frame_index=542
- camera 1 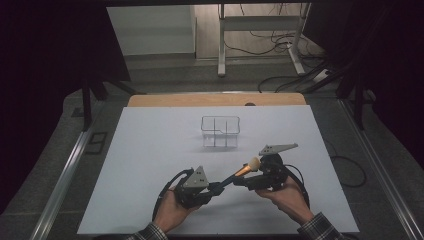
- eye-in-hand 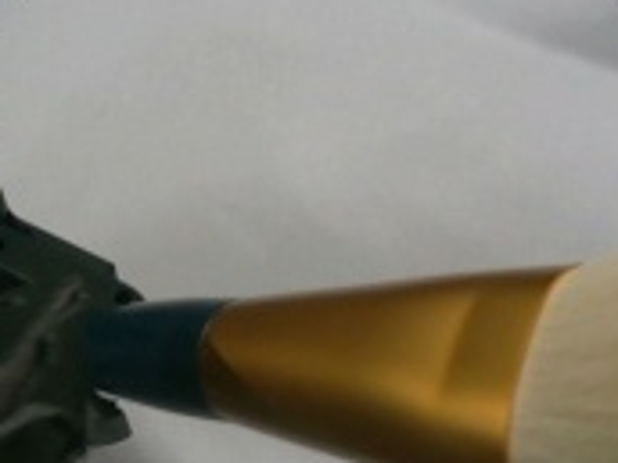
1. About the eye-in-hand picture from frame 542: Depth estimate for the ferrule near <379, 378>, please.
0.077 m
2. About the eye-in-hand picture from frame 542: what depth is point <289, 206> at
0.287 m
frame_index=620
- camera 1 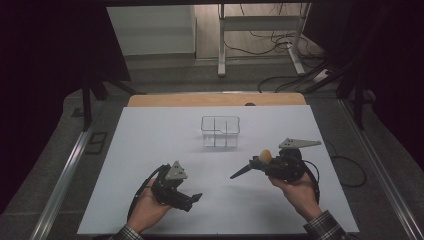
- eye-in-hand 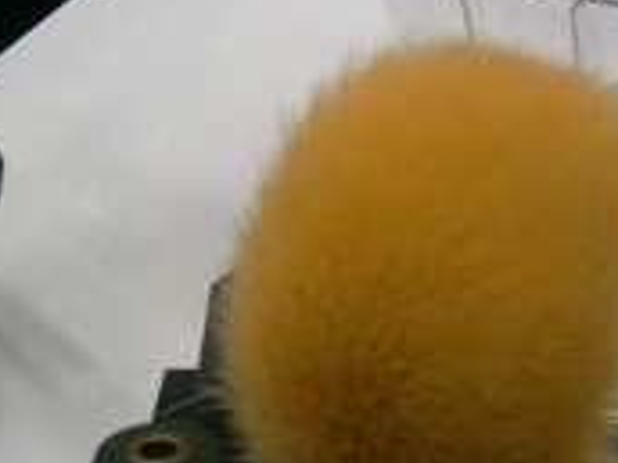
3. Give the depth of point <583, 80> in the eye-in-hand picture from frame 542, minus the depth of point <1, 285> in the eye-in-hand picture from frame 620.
-0.106 m
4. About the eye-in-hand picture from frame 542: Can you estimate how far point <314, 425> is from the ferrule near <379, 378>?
0.012 m
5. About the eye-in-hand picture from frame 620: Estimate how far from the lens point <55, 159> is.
0.433 m
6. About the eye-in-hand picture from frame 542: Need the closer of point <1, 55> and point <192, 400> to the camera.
Point <192, 400>
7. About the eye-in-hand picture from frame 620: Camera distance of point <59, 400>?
0.308 m
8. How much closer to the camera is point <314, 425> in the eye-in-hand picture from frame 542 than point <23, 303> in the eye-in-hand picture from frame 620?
0.274 m
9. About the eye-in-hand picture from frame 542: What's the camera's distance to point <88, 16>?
0.430 m
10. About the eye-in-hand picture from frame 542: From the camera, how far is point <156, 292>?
0.288 m
